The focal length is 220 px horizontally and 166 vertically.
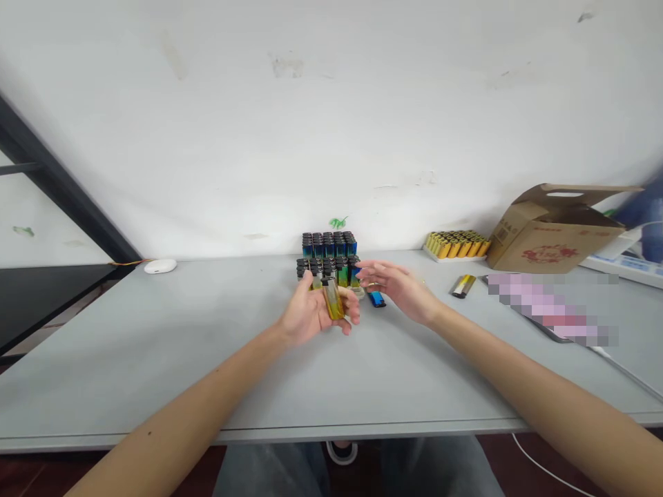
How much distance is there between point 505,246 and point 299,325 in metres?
0.45

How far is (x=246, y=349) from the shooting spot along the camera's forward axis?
0.24 metres

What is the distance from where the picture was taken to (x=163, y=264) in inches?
19.11

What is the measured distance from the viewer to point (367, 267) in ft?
1.11

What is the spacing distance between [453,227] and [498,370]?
0.39 m

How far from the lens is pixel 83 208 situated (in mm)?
416

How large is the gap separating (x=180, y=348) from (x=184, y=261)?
327 mm

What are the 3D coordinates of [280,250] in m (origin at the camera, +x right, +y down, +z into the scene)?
(-0.127, 0.008, 0.542)

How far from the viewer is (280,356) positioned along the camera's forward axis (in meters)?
0.25

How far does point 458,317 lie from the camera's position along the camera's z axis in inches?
10.70

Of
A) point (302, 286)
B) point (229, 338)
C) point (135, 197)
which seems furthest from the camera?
point (135, 197)

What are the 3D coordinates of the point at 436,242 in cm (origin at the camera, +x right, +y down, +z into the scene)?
(23.5, -1.7, 50.7)

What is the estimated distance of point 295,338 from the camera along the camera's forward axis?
26.0cm

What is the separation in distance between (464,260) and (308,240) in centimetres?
36.1

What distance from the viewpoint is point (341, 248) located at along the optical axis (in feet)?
1.54

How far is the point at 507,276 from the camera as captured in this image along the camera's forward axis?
546mm

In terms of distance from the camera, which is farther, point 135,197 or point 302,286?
point 135,197

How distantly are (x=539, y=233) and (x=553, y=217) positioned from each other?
0.10 meters

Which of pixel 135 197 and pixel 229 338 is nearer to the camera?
pixel 229 338

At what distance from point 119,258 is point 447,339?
27.65 inches

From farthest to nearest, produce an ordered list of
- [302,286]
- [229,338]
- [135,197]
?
1. [135,197]
2. [229,338]
3. [302,286]

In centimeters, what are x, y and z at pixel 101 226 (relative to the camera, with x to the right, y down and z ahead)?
(-49.1, -6.3, 44.5)
